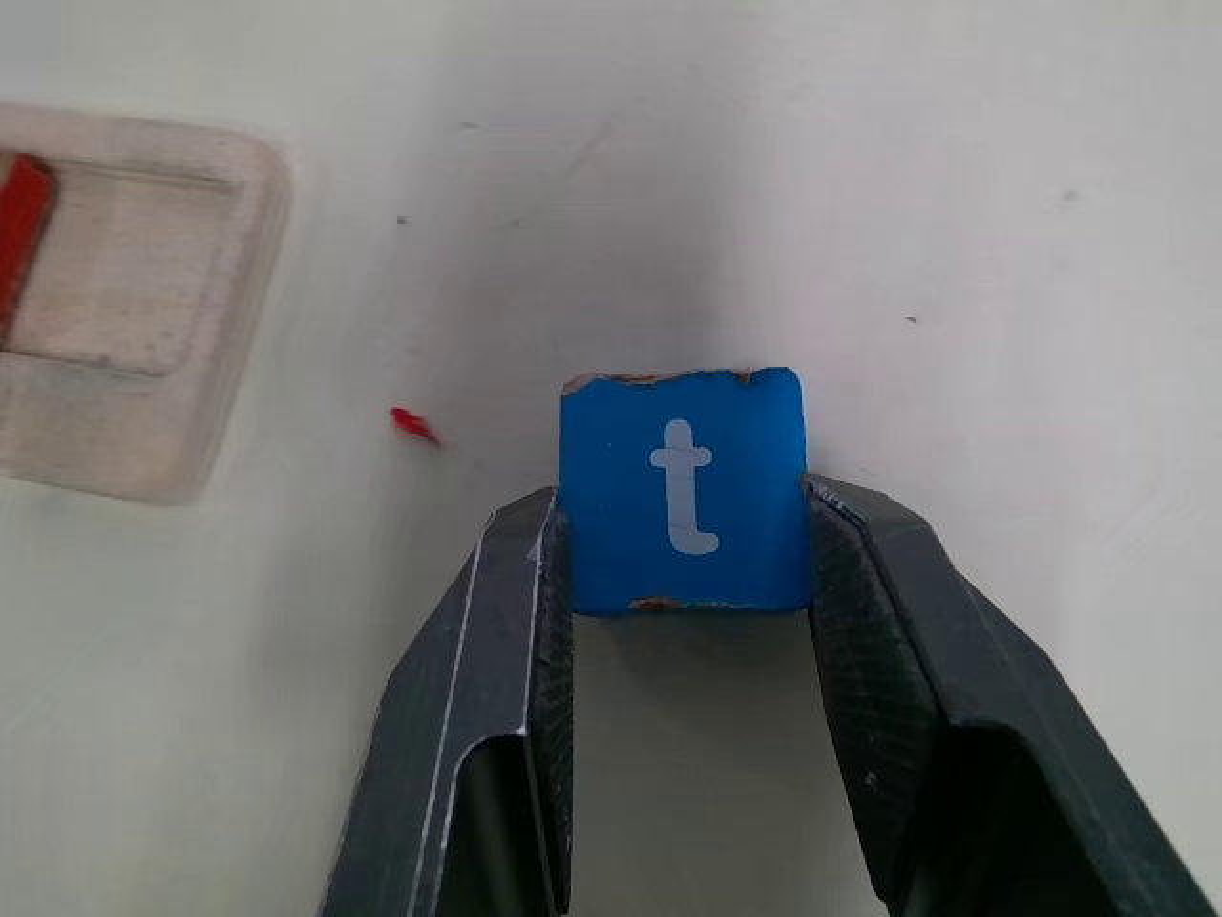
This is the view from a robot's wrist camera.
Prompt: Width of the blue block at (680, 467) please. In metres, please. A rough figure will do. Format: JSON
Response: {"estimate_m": 0.03}

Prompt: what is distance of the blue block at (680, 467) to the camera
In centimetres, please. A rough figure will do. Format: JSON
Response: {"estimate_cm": 10}

